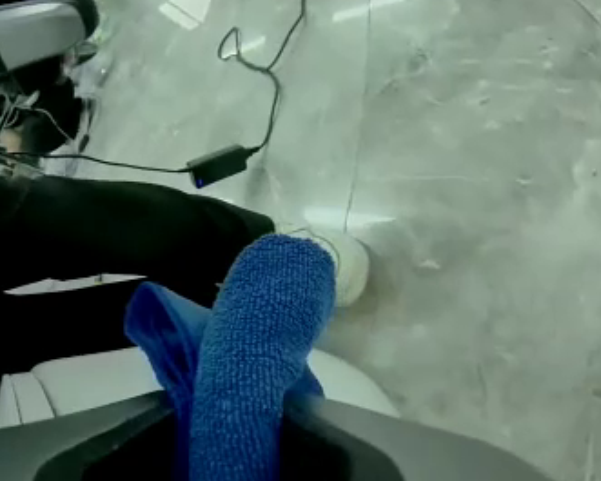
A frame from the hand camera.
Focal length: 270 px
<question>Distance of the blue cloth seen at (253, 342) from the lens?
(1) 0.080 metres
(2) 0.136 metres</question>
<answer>(1)</answer>
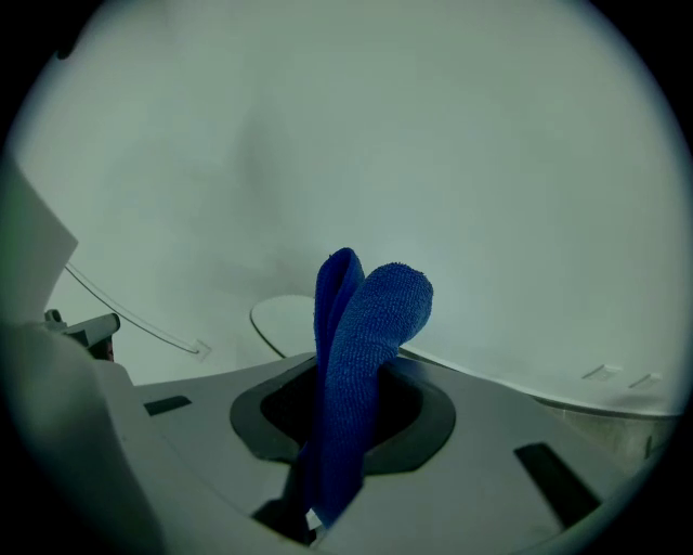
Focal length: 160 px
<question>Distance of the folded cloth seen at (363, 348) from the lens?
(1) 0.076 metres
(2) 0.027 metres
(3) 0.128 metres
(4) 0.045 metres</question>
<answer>(1)</answer>
